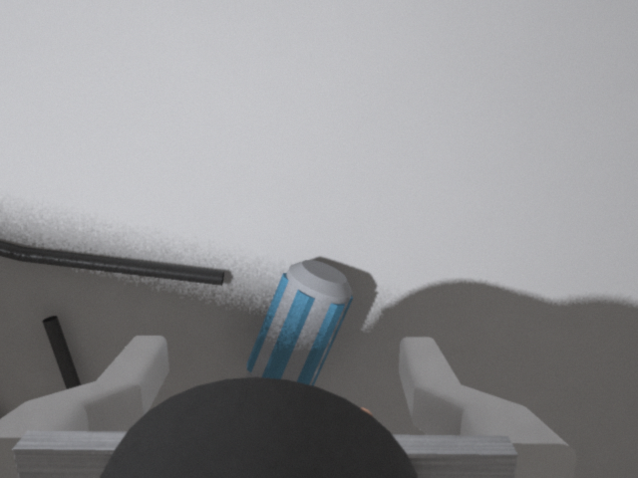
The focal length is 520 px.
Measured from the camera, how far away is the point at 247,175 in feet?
0.518

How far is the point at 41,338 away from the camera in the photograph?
173 millimetres

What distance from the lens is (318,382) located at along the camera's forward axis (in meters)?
0.180

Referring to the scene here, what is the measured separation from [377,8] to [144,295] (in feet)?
0.369

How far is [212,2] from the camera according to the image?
0.143m

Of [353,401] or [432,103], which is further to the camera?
[353,401]

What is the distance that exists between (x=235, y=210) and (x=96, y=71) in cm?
5.6

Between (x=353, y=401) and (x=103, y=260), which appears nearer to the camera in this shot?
(x=103, y=260)

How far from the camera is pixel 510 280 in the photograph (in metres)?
0.170

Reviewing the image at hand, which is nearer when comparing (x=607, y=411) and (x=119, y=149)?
(x=119, y=149)

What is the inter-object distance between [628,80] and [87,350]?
0.187 metres

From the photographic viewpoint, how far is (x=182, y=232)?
0.163 metres

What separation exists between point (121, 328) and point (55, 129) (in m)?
0.066

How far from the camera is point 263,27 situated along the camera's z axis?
0.478 ft

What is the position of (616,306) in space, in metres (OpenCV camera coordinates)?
(0.097, 0.022, 0.173)

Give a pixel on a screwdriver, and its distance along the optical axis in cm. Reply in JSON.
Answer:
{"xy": [301, 323], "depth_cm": 14.9}

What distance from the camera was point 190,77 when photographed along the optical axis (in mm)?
149

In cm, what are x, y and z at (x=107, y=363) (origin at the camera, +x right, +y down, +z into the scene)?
(-7.2, 4.3, 17.6)
